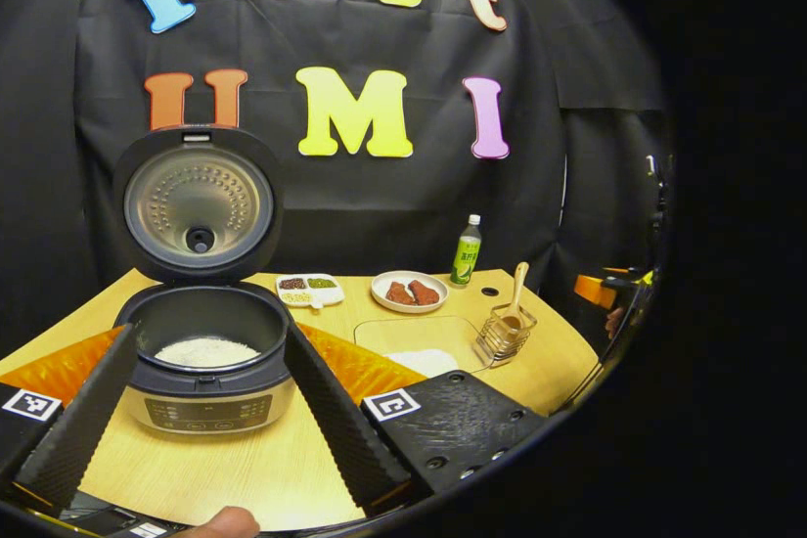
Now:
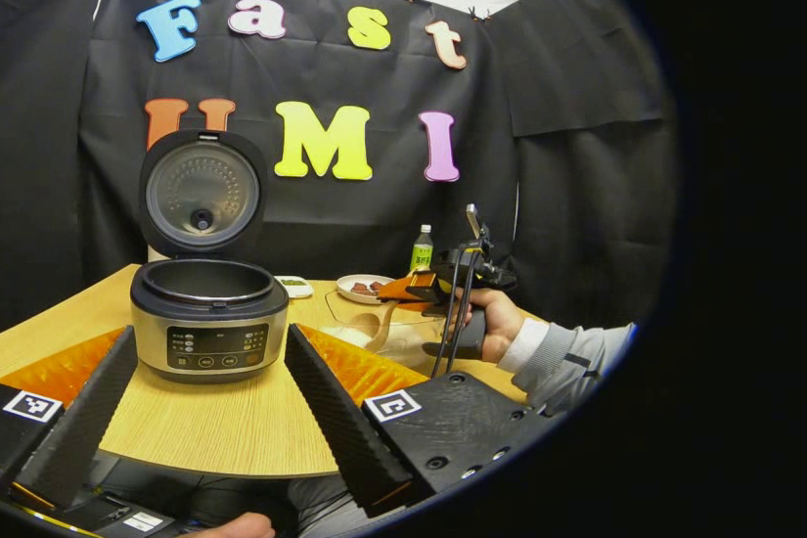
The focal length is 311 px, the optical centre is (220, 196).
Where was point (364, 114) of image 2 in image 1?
[400, 80]
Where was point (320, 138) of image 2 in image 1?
[350, 109]
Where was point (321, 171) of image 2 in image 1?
[353, 148]
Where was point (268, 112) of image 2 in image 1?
[287, 80]
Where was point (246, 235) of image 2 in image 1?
[260, 249]
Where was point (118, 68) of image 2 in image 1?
[112, 45]
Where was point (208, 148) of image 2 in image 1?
[198, 152]
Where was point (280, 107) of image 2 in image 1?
[301, 74]
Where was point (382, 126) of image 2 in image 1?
[422, 93]
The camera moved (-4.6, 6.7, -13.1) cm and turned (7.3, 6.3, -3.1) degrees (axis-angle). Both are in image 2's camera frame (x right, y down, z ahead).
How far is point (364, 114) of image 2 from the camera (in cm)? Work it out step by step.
In image 1: (400, 80)
Lens distortion: too large to triangulate
Depth ≈ 98.7 cm
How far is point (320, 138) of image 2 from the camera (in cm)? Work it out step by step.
In image 1: (350, 109)
Lens distortion: too large to triangulate
Depth ≈ 100.1 cm
